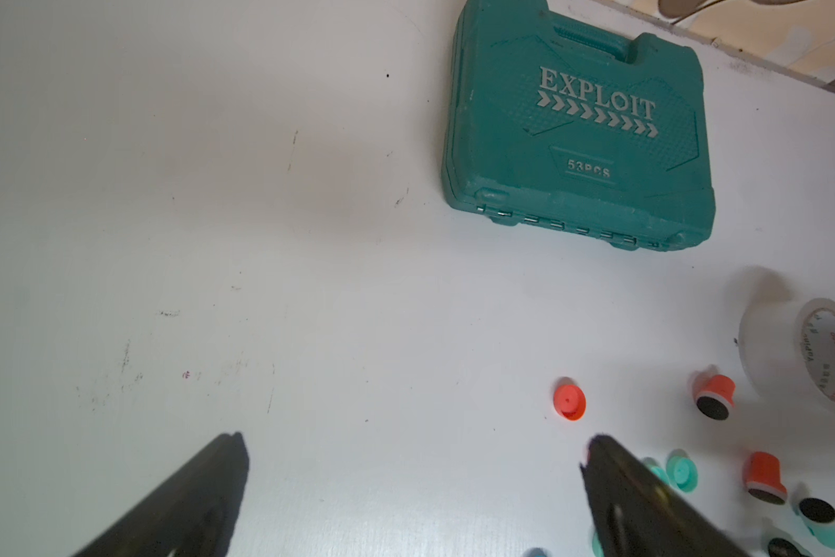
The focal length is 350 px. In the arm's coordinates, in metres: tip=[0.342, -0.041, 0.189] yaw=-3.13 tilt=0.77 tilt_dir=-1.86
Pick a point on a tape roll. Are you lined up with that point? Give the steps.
Tape roll: at (803, 352)
Where the gripper would land if lowered vertically: (351, 390)
Gap right in the image ≈ 0.394 m
Gap up in the image ≈ 0.022 m
Image right, in the arm's axes = (cos(yaw), sin(yaw)) = (cos(-3.13), sin(-3.13)) = (-1.000, -0.012)
Image up, in the arm's axes = (-sin(yaw), cos(yaw)) = (0.012, -1.000)
Move = gap right × image right + gap up × image up = 0.394 × (-1.000, -0.012) + 0.022 × (0.012, -1.000) = (-0.394, -0.027) m
Target = tip + move = (0.342, -0.041) + (-0.394, -0.027) = (-0.052, -0.068) m
Distance to move = √((-0.394)² + (-0.027)²) = 0.395 m
Lined up (within 0.02 m)? 0.395 ≥ 0.02, so no
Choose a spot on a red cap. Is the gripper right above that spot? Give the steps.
Red cap: at (761, 472)
Where the gripper would land if lowered vertically: (351, 390)
Gap right in the image ≈ 0.368 m
Gap up in the image ≈ -0.075 m
Image right, in the arm's axes = (cos(yaw), sin(yaw)) = (cos(-3.13), sin(-3.13)) = (-1.000, -0.012)
Image up, in the arm's axes = (-sin(yaw), cos(yaw)) = (0.012, -1.000)
Move = gap right × image right + gap up × image up = 0.368 × (-1.000, -0.012) + (-0.075) × (0.012, -1.000) = (-0.369, 0.071) m
Target = tip + move = (0.342, -0.041) + (-0.369, 0.071) = (-0.027, 0.030) m
Distance to move = √((-0.369)² + 0.071²) = 0.376 m
Lined up (within 0.02 m)? 0.376 ≥ 0.02, so no
